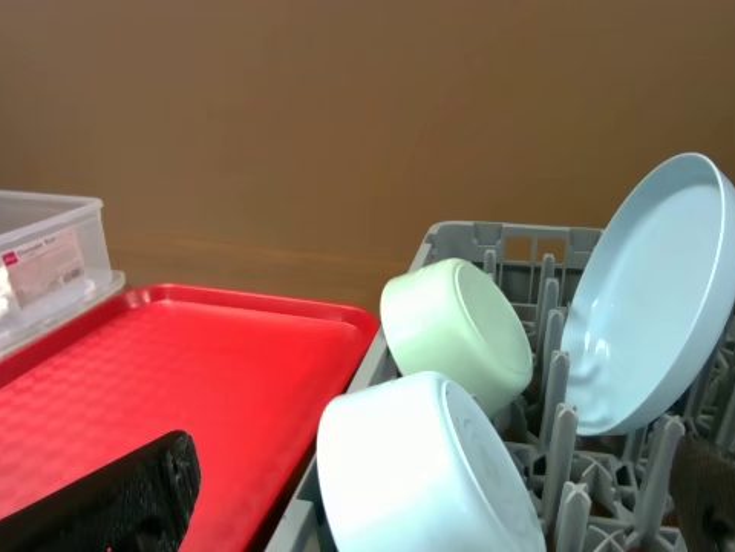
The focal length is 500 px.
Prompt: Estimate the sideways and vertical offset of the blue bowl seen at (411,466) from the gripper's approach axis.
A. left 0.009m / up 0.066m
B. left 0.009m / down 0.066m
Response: B

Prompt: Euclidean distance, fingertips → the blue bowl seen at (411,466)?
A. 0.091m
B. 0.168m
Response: A

